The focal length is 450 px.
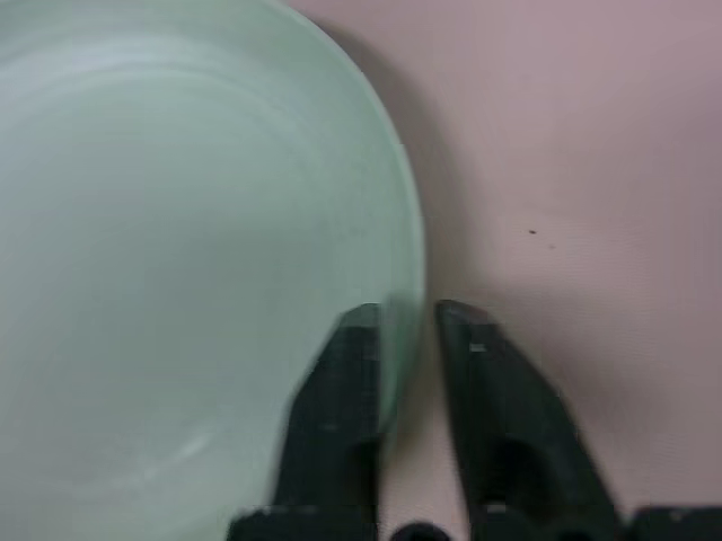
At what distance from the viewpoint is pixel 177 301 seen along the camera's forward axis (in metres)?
0.121

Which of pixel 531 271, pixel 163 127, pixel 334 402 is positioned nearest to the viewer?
pixel 334 402

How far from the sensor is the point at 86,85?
0.462ft

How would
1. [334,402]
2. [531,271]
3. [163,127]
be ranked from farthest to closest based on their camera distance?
[163,127], [531,271], [334,402]

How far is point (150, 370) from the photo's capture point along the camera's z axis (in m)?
0.118

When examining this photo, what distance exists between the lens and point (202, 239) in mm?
124

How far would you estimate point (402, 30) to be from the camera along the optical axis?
5.33 inches

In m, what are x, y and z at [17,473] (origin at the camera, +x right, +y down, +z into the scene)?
(-0.090, 0.054, 0.118)

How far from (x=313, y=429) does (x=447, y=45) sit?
0.383 ft

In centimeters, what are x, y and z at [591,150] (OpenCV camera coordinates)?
(6.3, -3.2, 11.8)

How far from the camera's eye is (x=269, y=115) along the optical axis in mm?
128

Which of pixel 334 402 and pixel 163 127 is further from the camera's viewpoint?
pixel 163 127

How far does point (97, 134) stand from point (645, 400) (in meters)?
0.167

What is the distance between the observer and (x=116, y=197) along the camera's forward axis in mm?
130

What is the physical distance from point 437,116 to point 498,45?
0.029 metres

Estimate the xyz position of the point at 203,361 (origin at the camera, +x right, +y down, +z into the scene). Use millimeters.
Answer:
(-40, 24, 117)

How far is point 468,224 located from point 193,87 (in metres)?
0.093

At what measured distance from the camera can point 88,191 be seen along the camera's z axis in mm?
132

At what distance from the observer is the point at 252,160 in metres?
0.128

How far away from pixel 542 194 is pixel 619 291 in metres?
0.031

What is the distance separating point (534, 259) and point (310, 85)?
75 mm

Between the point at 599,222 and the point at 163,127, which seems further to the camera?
the point at 163,127
